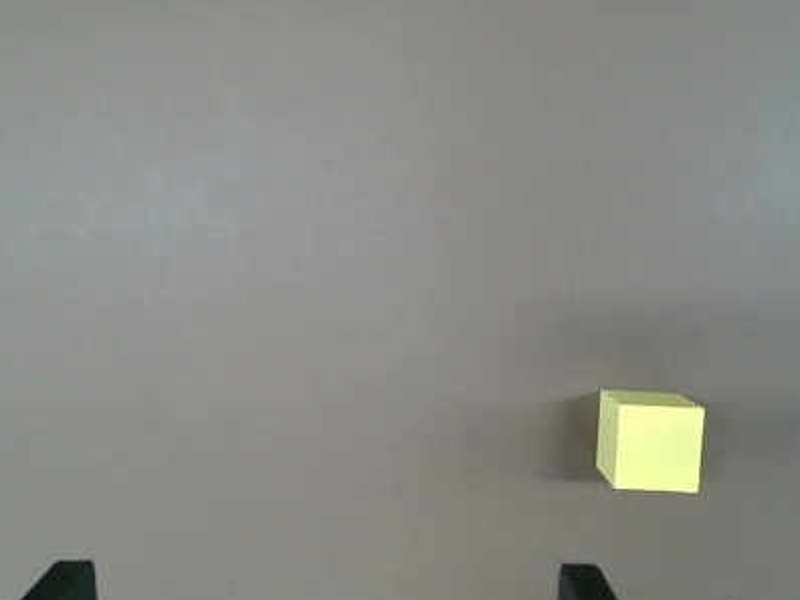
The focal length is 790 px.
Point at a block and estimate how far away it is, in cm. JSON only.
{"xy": [649, 431], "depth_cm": 56.0}
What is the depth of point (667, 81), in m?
0.600
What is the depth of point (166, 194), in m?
0.633
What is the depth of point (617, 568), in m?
0.631
